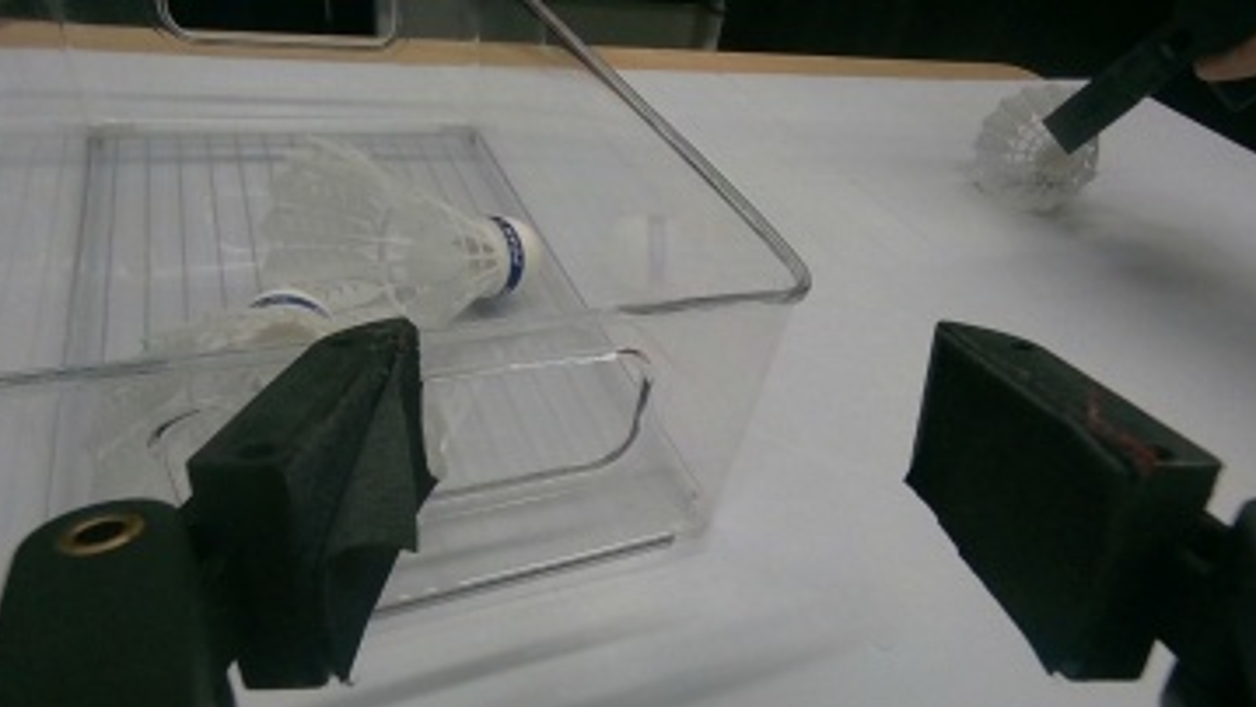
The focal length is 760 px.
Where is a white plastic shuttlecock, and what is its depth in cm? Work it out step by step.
Location: (1026, 169)
Endpoints: (995, 110), (1076, 191)
Size in the image = √((1076 - 995)² + (191 - 110)²) = 115 px
Actual size ≈ 6.4 cm
Depth = focal length × actual size / size in the image = 760 × 6.4 / 115 = 42.3 cm
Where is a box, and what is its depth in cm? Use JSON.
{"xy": [106, 127], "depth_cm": 30.4}
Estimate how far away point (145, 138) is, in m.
0.304
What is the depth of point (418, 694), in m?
0.157
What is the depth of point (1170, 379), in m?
0.309
